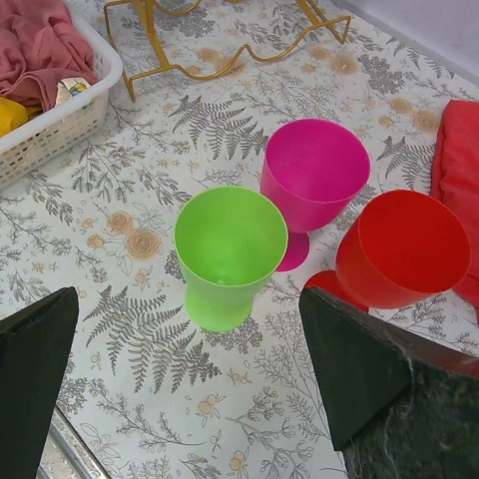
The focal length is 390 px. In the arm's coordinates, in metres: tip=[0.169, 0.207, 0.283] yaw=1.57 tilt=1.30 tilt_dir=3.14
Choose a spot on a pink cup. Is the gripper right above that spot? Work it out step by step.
Pink cup: pixel (317, 162)
Where the gripper would land: (196, 375)
Offset right in the image ≈ 0.116 m
Offset up in the image ≈ 0.175 m
Image right, in the arm's axes = (cos(yaw), sin(yaw)) = (cos(1.57), sin(1.57)) = (0.001, 1.000)
Image up, in the arm's axes = (-sin(yaw), cos(yaw)) = (-1.000, 0.001)
Move = offset right × image right + offset up × image up = 0.116 × (0.001, 1.000) + 0.175 × (-1.000, 0.001) = (-0.175, 0.116) m
Goal = tip + move = (0.169, 0.207) + (-0.175, 0.116) = (-0.006, 0.323) m
Distance to move = √((-0.175)² + 0.116²) = 0.210 m
Lined up (within 0.02 m)? 0.210 ≥ 0.02, so no
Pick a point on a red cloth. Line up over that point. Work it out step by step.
Red cloth: pixel (33, 49)
Where the gripper would land: (196, 375)
Offset right in the image ≈ -0.185 m
Offset up in the image ≈ 0.349 m
Image right, in the arm's axes = (cos(yaw), sin(yaw)) = (cos(1.57), sin(1.57)) = (0.001, 1.000)
Image up, in the arm's axes = (-sin(yaw), cos(yaw)) = (-1.000, 0.001)
Move = offset right × image right + offset up × image up = -0.185 × (0.001, 1.000) + 0.349 × (-1.000, 0.001) = (-0.349, -0.185) m
Goal = tip + move = (0.169, 0.207) + (-0.349, -0.185) = (-0.180, 0.022) m
Distance to move = √((-0.349)² + (-0.185)²) = 0.395 m
Lined up before the move (within 0.02 m)? 0.395 ≥ 0.02, so no
